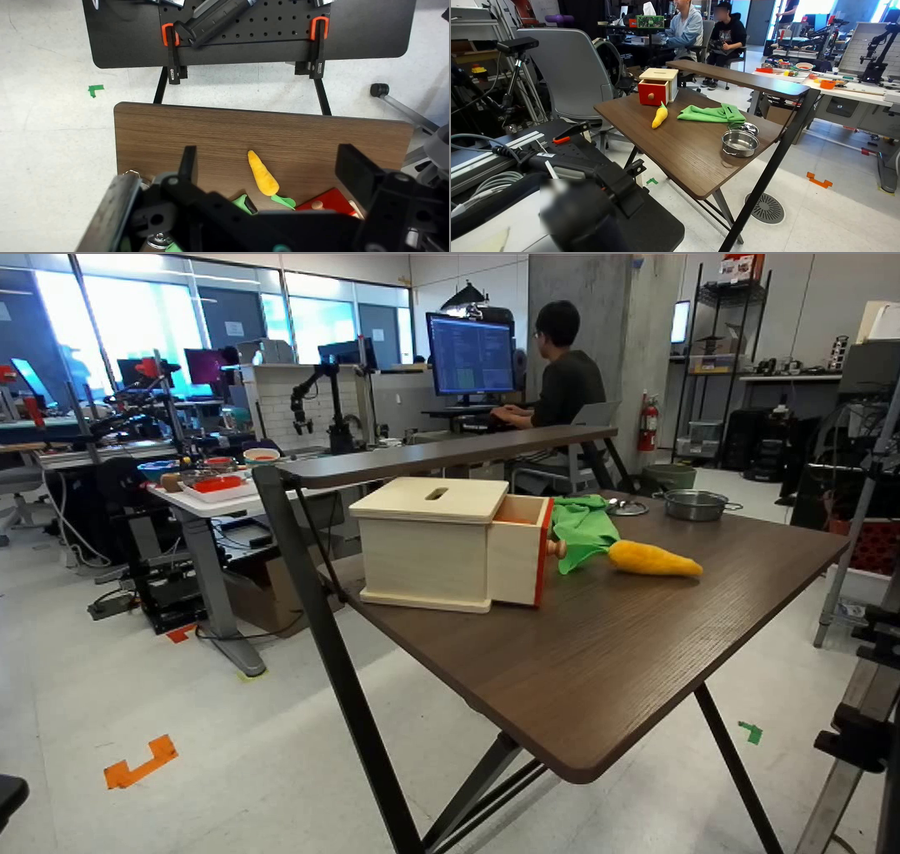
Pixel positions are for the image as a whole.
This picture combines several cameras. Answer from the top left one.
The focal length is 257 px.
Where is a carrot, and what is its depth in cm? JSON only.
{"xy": [263, 175], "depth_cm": 53.4}
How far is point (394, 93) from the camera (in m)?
1.227
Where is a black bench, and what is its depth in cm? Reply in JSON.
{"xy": [122, 42], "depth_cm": 50.5}
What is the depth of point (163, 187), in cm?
10.9
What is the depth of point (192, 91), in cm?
126.5
